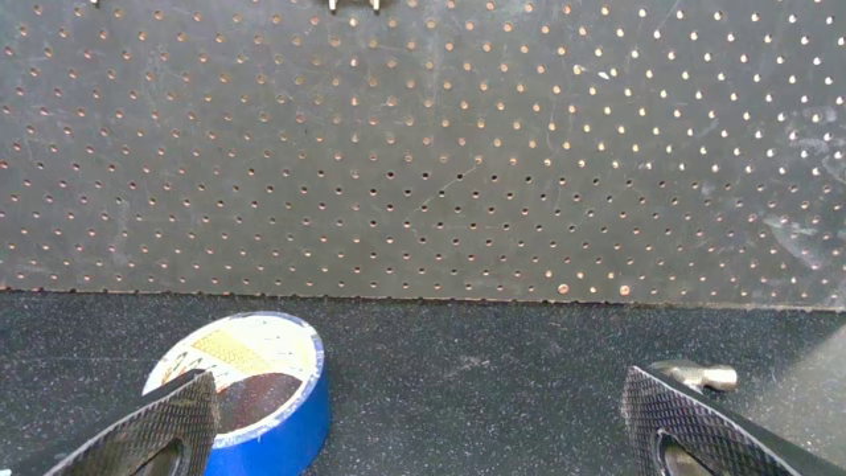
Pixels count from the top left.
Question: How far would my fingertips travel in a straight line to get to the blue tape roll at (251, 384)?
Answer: 21.9 cm.

